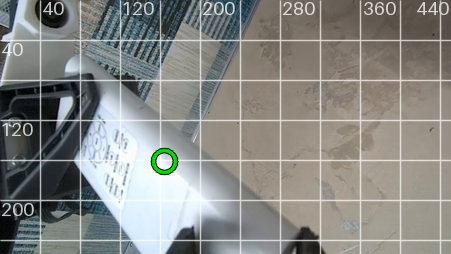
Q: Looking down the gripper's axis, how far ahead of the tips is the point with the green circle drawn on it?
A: Approx. 2.2 cm.
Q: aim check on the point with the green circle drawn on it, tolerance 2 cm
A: No.
